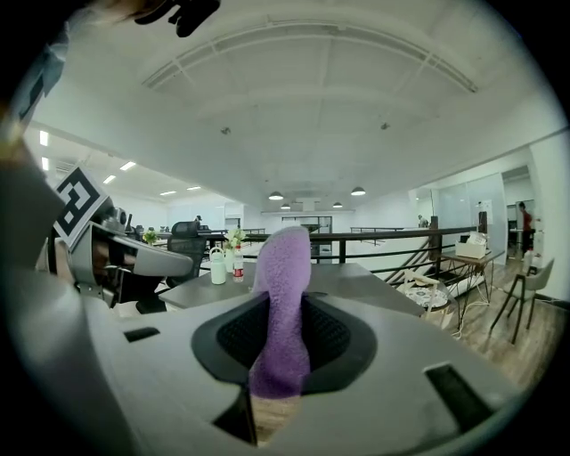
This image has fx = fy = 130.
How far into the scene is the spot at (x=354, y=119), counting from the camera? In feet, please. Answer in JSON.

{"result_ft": 8.1}

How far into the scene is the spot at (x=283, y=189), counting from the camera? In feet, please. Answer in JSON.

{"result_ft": 20.4}

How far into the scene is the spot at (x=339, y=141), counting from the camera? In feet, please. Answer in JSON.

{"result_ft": 10.6}

